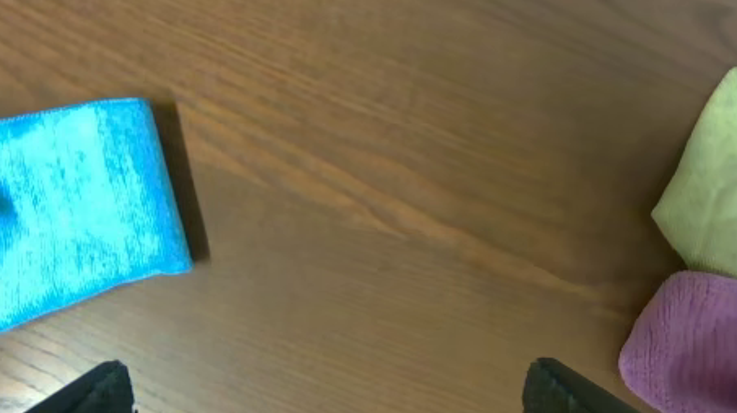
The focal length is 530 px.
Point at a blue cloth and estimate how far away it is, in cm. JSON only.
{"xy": [41, 186], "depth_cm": 31.8}
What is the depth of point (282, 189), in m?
0.373
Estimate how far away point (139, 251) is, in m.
0.319
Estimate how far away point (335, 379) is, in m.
0.347
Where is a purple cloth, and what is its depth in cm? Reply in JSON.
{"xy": [732, 361], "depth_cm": 34.8}
